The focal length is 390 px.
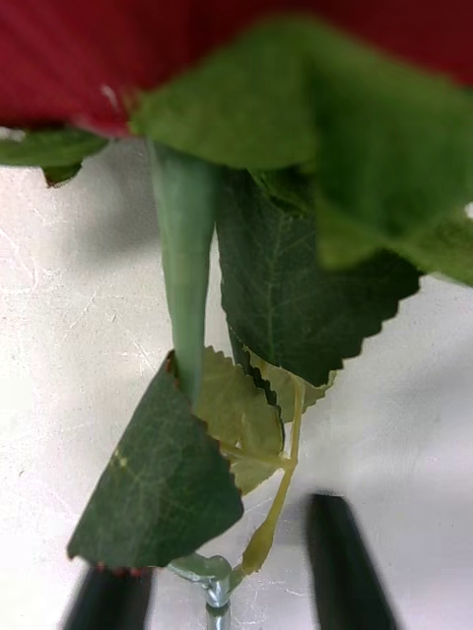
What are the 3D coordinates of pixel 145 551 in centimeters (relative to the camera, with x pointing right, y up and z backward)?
(-1.0, -2.8, -4.5)

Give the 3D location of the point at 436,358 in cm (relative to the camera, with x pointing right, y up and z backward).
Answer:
(4.5, -1.0, -8.6)

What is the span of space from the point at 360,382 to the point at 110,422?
59 mm

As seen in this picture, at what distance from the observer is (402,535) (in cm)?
10.5

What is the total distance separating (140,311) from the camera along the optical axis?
81 mm

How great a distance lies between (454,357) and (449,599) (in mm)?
81

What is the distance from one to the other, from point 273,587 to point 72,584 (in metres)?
0.057

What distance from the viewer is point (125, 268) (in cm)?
7.8

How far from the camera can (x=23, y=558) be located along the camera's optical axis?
10.5 centimetres

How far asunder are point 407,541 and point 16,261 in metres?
0.121

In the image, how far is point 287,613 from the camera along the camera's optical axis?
11.4 cm

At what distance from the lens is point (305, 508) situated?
0.329 feet

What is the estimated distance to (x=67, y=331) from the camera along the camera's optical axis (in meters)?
0.083

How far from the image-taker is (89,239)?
0.250ft

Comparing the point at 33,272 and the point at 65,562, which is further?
the point at 65,562

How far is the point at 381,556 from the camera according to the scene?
107mm

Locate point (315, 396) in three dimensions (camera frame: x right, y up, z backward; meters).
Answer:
(0.018, -0.018, -0.088)

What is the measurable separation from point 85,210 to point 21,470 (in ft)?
0.219

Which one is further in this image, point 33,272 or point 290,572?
point 290,572

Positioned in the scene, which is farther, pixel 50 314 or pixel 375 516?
pixel 375 516

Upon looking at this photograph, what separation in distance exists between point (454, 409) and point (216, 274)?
6.5cm
